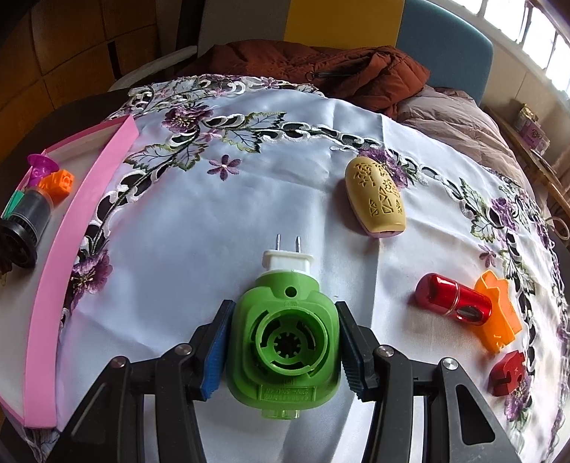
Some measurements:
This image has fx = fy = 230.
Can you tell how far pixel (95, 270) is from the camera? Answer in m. approximately 0.119 m
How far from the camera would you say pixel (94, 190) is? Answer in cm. approximately 14.3 cm
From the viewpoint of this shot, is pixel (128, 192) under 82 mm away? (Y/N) N
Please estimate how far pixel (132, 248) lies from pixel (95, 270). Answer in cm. approximately 3.5 cm
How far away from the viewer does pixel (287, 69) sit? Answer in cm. approximately 43.9 cm
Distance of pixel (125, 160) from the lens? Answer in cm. approximately 18.4 cm
